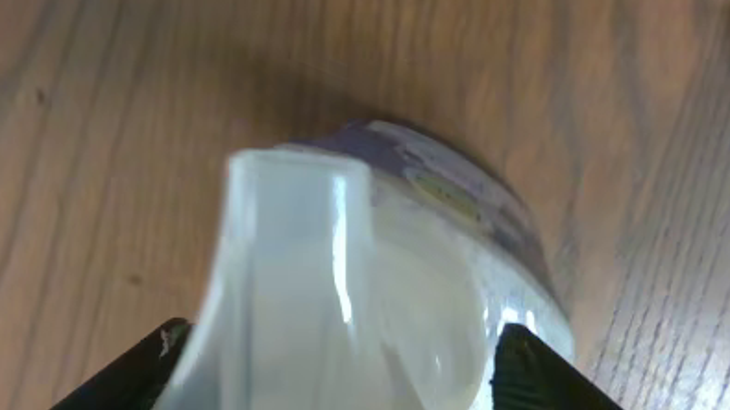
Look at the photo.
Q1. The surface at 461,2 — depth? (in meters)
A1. 0.204 meters

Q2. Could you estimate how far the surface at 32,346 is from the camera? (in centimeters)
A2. 27.1 centimeters

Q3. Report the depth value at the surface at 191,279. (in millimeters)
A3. 247 millimeters

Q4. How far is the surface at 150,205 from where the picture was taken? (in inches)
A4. 9.6 inches

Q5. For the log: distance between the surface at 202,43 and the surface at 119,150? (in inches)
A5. 2.3 inches

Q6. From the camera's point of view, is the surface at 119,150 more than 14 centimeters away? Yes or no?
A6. yes

